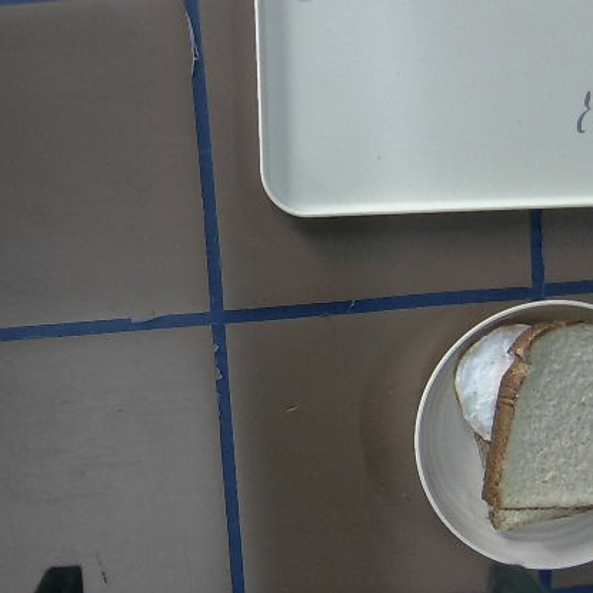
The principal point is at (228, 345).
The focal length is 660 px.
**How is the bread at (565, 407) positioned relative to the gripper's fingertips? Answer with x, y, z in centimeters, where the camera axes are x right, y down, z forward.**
22.4, -1.4, 30.4

